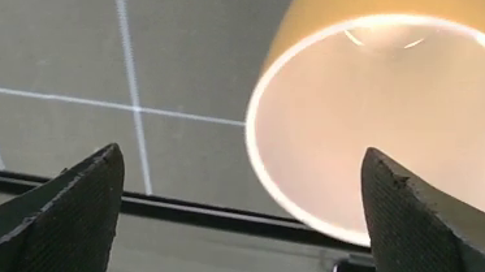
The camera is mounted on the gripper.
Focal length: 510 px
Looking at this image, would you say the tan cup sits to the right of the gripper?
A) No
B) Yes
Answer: B) Yes
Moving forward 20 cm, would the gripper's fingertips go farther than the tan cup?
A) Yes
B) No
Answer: A) Yes
